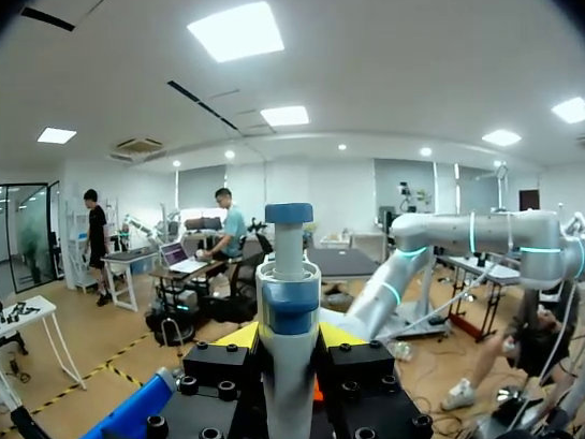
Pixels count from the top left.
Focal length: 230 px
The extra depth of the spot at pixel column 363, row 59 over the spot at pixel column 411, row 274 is one hundred eight centimetres.
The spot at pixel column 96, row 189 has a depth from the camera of three hundred thirty-two centimetres.
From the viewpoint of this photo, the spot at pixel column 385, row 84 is two hundred centimetres away.
